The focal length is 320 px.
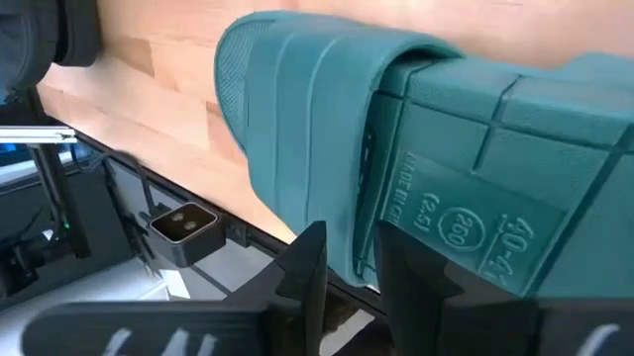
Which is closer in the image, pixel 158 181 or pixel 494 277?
pixel 494 277

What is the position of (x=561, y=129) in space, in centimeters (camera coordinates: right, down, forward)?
(5.7, -1.2, 7.6)

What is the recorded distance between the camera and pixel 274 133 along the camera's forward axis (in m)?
0.134

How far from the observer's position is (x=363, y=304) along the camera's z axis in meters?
0.218

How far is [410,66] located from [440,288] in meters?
0.065

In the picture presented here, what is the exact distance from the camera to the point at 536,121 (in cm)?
7.9

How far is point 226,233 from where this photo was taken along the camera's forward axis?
0.930ft

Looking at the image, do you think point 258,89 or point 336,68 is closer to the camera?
point 336,68

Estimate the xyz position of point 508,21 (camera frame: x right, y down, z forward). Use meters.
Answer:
(0.071, -0.061, 0.123)

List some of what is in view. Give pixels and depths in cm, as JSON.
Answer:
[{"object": "green slide", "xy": [353, 232], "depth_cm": 12.0}]

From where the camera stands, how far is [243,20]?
0.167m

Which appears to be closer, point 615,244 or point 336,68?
point 615,244

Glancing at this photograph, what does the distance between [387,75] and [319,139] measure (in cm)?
3.2

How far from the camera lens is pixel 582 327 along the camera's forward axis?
3.5 cm

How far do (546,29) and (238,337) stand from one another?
142mm

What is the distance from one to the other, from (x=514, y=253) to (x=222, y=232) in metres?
0.229

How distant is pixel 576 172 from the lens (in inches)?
3.03

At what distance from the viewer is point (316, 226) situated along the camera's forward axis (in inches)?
3.85
